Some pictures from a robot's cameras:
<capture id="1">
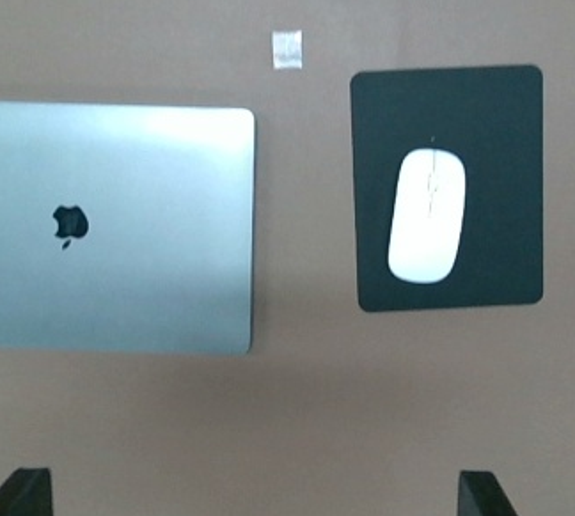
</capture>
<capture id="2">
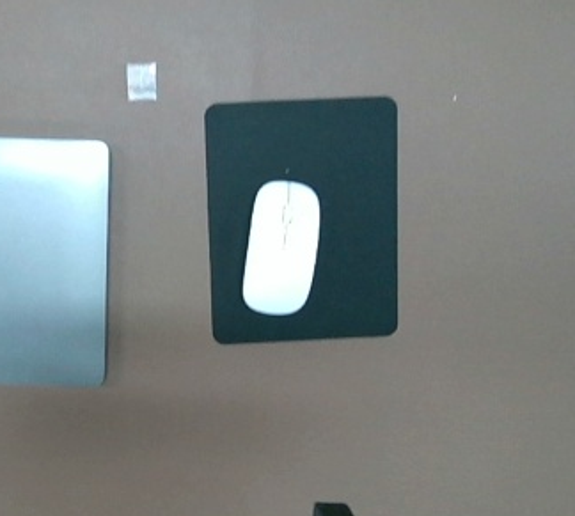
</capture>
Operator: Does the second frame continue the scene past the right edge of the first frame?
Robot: yes
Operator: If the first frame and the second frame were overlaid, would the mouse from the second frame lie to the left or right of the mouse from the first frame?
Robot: left
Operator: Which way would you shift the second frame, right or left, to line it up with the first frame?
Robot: right
